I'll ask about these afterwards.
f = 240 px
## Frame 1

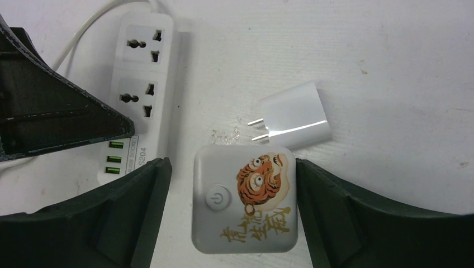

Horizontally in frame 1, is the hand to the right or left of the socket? right
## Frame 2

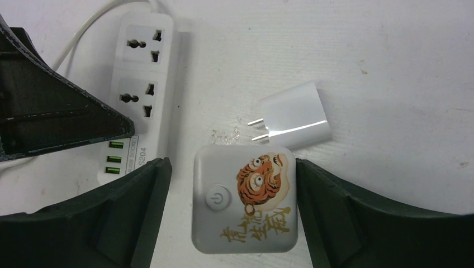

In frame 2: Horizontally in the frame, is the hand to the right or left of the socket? right
